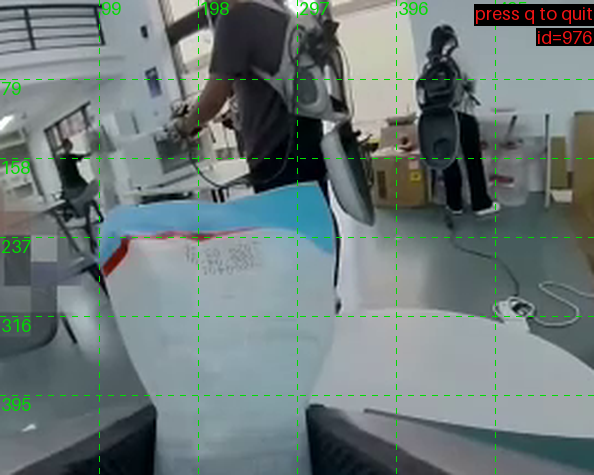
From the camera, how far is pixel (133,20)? 4.59 m
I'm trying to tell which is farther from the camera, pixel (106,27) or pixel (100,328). pixel (106,27)
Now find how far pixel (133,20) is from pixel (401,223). 5.32 m
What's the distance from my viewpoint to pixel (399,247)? 2.39 m
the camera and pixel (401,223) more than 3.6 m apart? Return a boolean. false
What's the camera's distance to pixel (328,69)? 1.14 m
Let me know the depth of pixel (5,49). 3.45 m
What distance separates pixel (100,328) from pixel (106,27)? 5.84 m
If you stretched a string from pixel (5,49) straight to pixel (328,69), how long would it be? 5.48 m
